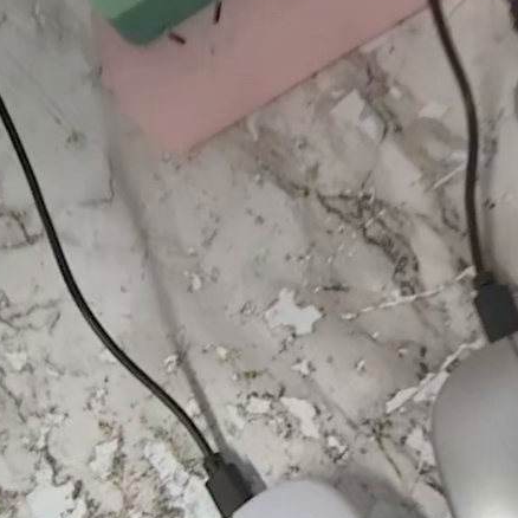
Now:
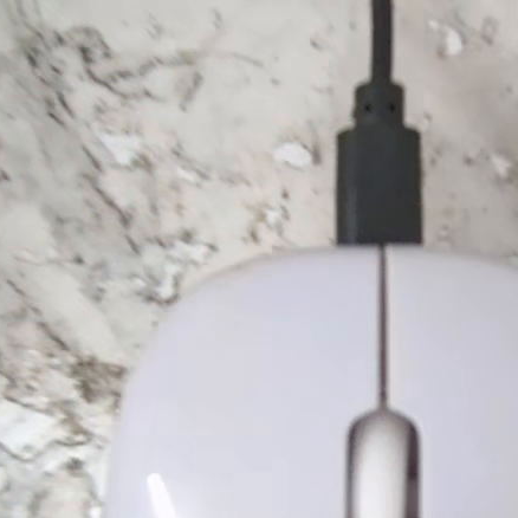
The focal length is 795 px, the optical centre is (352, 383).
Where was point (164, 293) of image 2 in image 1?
[40, 445]
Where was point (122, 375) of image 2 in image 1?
[16, 496]
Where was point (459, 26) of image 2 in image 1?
[199, 273]
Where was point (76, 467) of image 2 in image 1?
out of view
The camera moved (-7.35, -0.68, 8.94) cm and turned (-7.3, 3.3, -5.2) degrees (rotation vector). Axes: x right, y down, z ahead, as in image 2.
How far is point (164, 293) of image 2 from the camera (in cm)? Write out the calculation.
Match in image 1: (40, 445)
Lens distortion: small, but non-square pixels can throw off triangulation
Depth by eye ≈ 14.3 cm
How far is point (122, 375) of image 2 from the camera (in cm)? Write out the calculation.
Match in image 1: (16, 496)
Lens distortion: small, but non-square pixels can throw off triangulation
Depth by eye ≈ 14.3 cm
